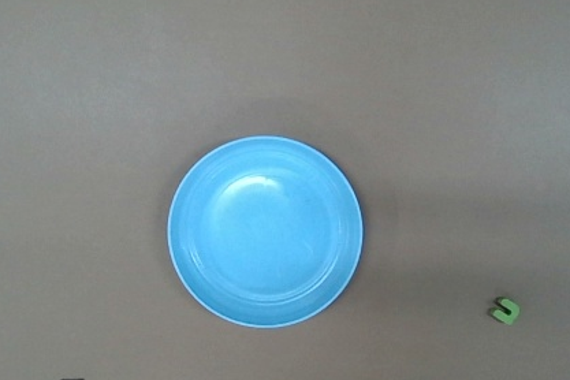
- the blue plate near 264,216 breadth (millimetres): 198
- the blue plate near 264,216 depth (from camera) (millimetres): 561
